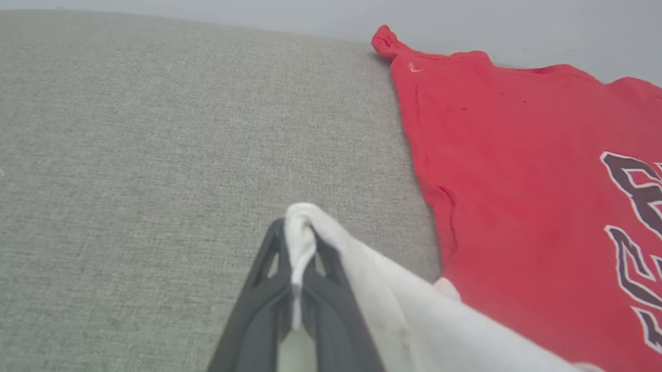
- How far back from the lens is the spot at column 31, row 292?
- Around 13.4 centimetres
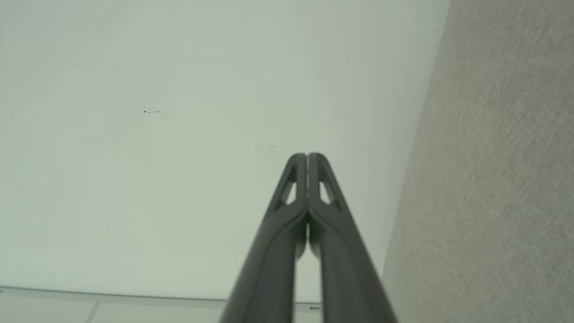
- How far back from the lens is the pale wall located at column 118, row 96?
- Around 61.4 centimetres
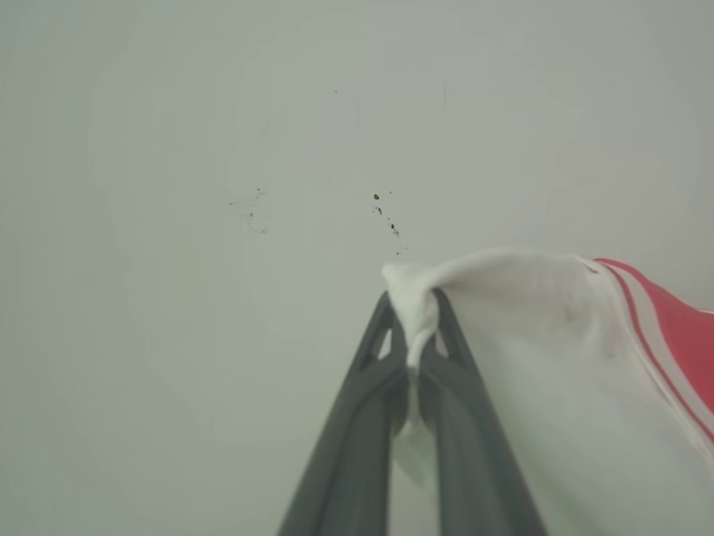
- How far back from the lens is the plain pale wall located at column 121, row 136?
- Around 37.5 centimetres
